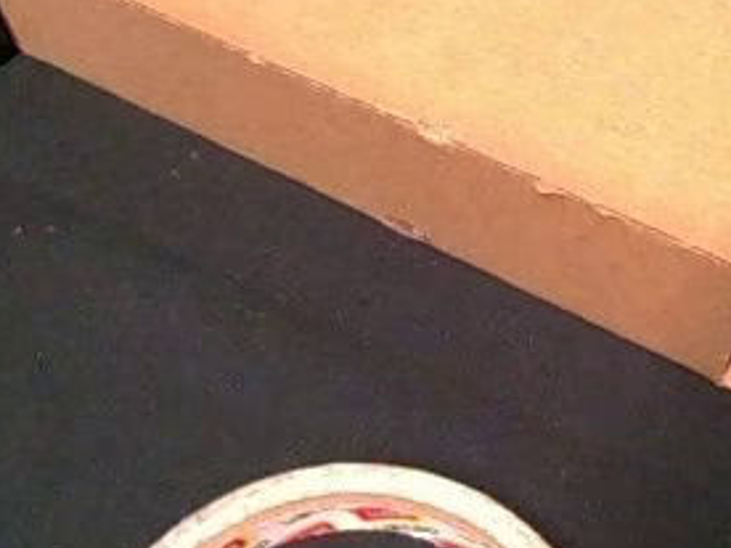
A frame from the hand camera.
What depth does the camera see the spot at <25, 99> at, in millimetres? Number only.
272
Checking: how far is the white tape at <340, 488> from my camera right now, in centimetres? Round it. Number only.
19
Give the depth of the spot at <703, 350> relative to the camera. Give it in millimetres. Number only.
197
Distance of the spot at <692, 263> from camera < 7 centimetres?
no
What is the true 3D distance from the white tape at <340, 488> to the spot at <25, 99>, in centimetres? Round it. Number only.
14
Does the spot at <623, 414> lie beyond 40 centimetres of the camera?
no
